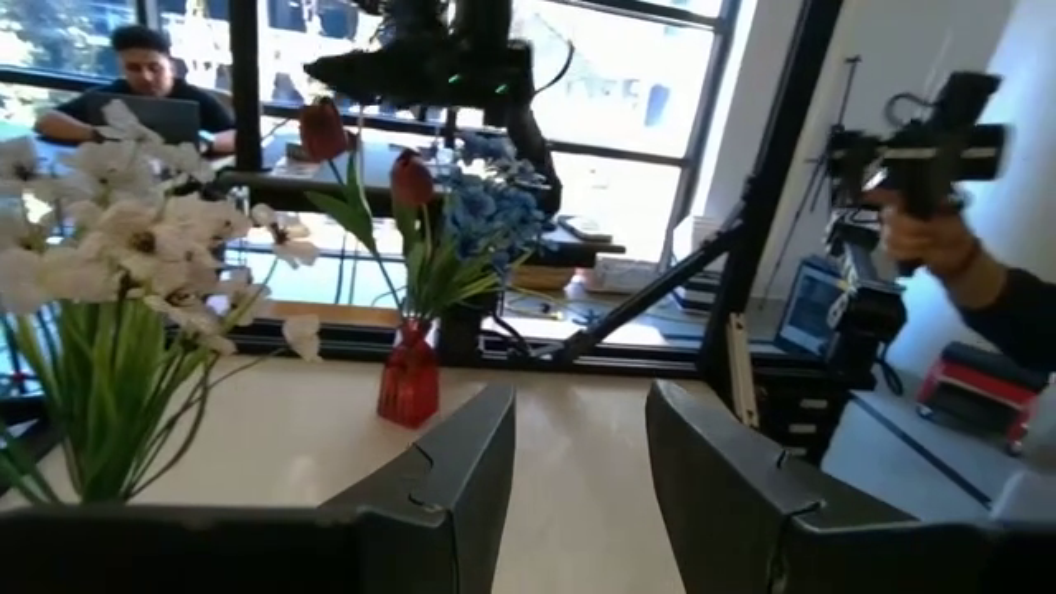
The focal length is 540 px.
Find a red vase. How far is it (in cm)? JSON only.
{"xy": [410, 378], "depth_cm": 55.9}
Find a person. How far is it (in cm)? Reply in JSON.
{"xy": [132, 66], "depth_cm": 206.1}
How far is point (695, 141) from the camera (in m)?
3.449
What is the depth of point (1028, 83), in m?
2.458
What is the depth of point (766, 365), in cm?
80.9
